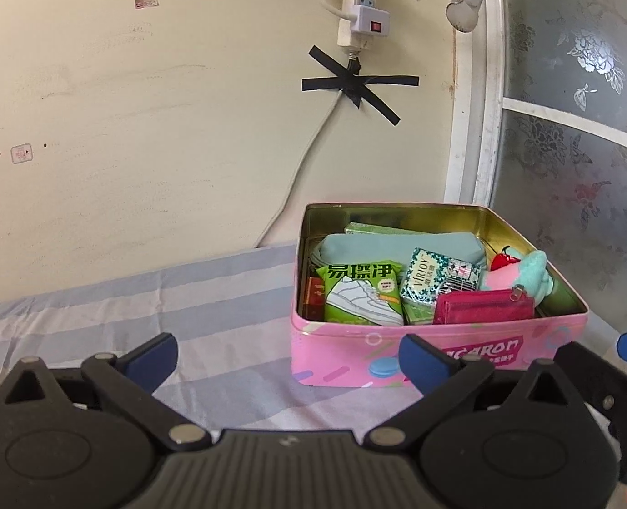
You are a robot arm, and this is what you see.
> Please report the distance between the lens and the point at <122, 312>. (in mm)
360 mm.
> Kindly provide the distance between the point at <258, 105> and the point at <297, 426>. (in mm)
399 mm.
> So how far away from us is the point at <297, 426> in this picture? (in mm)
238 mm.
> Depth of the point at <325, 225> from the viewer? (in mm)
523 mm.
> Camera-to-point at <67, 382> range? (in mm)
71 mm.
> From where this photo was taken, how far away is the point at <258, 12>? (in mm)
373 mm.
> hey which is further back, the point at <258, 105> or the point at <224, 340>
The point at <258, 105>.
